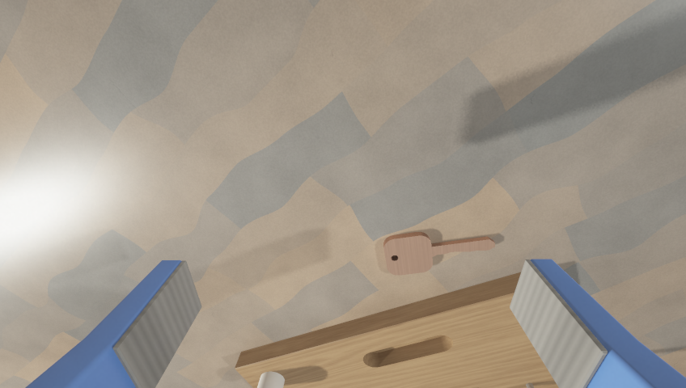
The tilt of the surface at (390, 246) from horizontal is 1 deg.
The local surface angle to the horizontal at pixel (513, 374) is 0 deg.
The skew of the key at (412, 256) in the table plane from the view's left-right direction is 11 deg.
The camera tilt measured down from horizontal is 64 deg.
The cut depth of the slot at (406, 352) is 1 centimeter.
